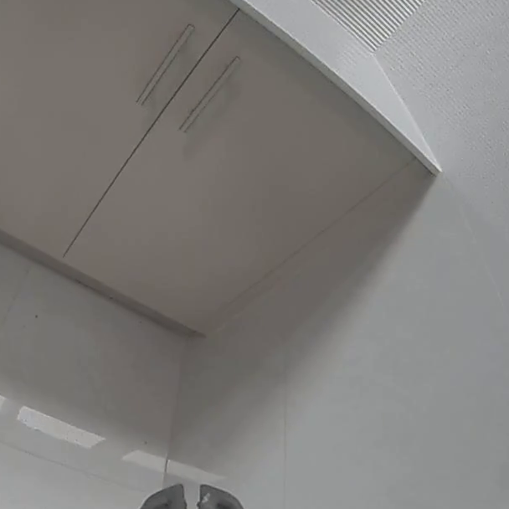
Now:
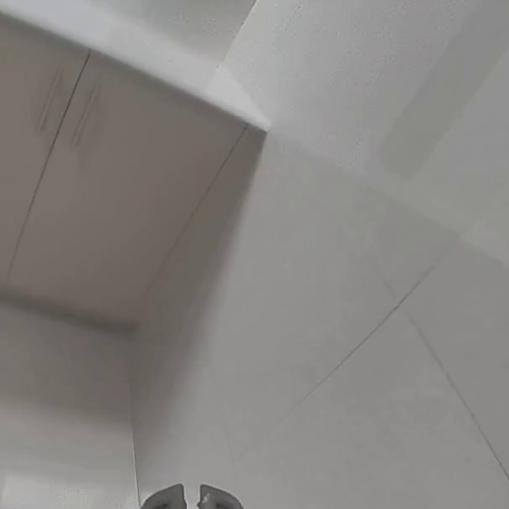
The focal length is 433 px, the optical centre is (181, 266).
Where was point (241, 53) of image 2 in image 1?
[405, 46]
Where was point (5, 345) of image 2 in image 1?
[47, 328]
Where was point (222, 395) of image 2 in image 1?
[291, 491]
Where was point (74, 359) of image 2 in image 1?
[121, 358]
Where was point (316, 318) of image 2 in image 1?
[452, 477]
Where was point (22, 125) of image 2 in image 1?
[120, 85]
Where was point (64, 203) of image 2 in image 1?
[152, 190]
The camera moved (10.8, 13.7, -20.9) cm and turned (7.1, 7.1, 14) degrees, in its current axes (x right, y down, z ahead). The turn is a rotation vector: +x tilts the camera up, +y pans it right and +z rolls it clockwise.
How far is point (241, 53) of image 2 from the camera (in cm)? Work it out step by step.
In image 1: (405, 46)
Lens distortion: too large to triangulate
Depth by eye ≈ 122.2 cm
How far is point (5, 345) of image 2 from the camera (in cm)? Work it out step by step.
In image 1: (47, 328)
Lens distortion: too large to triangulate
Depth by eye ≈ 114.5 cm
